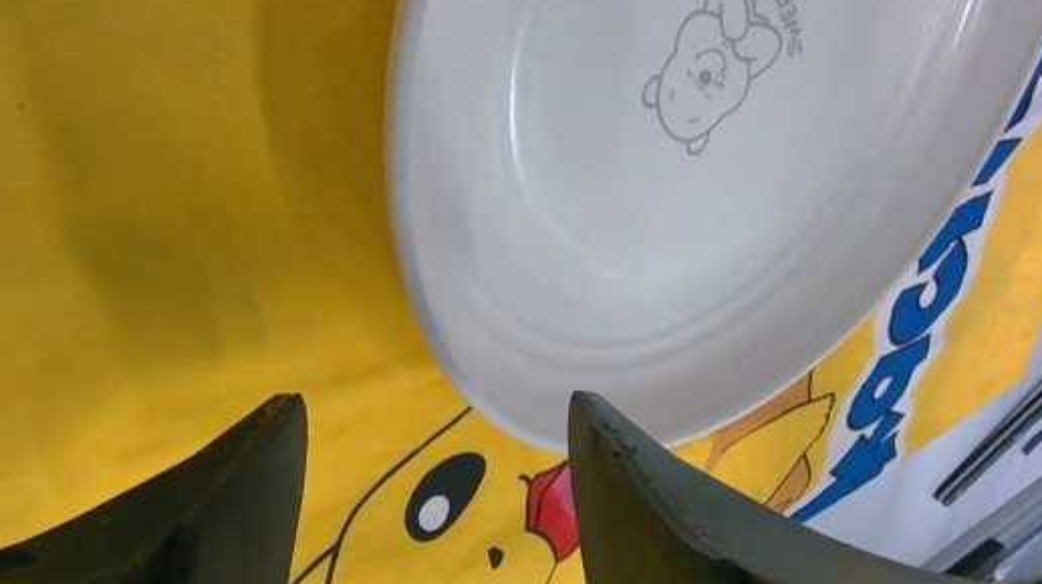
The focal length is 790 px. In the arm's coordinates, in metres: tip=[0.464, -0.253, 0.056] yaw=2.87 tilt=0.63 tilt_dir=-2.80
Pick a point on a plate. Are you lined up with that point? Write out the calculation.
Plate: at (712, 67)
Going straight down, the gripper lands at: (358, 332)
Gap right in the image ≈ 0.093 m
Gap up in the image ≈ 0.048 m
Image right, in the arm's axes = (cos(yaw), sin(yaw)) = (cos(2.87), sin(2.87)) = (-0.963, 0.268)
Image up, in the arm's axes = (-sin(yaw), cos(yaw)) = (-0.268, -0.963)
Move = gap right * image right + gap up * image up = 0.093 * (-0.963, 0.268) + 0.048 * (-0.268, -0.963) = (-0.102, -0.021) m
New position = tip + move = (0.464, -0.253) + (-0.102, -0.021) = (0.362, -0.274) m
Distance to move = sqrt((-0.102)^2 + (-0.021)^2) = 0.104 m
Lined up (within 0.02 m)? 0.104 >= 0.02, so no
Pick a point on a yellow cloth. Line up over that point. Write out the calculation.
Yellow cloth: at (81, 59)
Going straight down, the gripper lands at: (358, 332)
Gap right in the image ≈ -0.044 m
Gap up in the image ≈ 0.067 m
Image right, in the arm's axes = (cos(yaw), sin(yaw)) = (cos(2.87), sin(2.87)) = (-0.963, 0.268)
Image up, in the arm's axes = (-sin(yaw), cos(yaw)) = (-0.268, -0.963)
Move = gap right * image right + gap up * image up = -0.044 * (-0.963, 0.268) + 0.067 * (-0.268, -0.963) = (0.024, -0.076) m
New position = tip + move = (0.464, -0.253) + (0.024, -0.076) = (0.488, -0.329) m
Distance to move = sqrt(0.024^2 + (-0.076)^2) = 0.080 m
Lined up before moving (within 0.02 m)? 0.080 >= 0.02, so no
